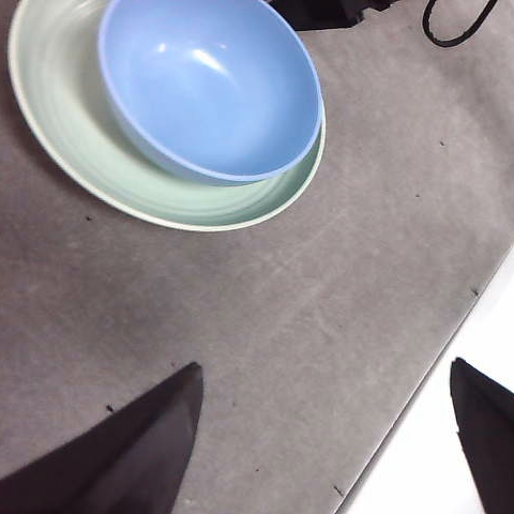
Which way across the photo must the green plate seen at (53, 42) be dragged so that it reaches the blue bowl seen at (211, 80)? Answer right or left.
right
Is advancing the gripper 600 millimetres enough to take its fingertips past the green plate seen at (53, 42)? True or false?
true
